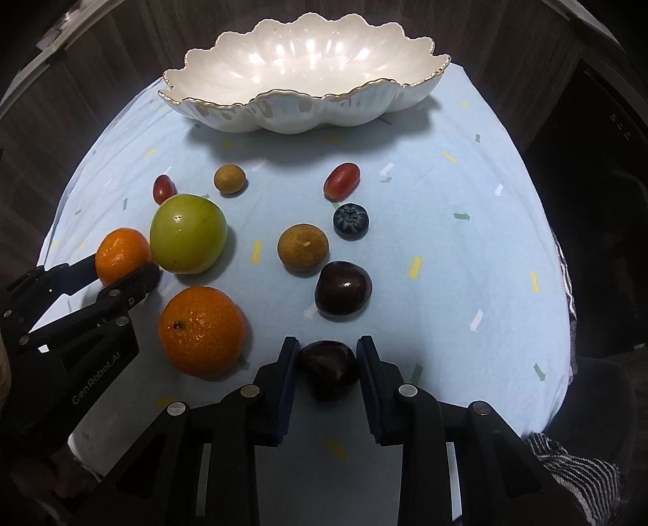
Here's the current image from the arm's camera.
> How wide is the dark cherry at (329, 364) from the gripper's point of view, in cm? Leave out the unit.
2.4
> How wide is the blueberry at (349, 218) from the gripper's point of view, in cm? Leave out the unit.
2.1
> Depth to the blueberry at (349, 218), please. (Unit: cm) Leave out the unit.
14.4
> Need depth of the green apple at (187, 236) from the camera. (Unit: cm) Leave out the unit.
11.5
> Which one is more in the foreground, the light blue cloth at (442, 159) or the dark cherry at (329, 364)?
dark cherry
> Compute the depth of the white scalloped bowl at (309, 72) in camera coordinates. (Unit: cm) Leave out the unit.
23.1
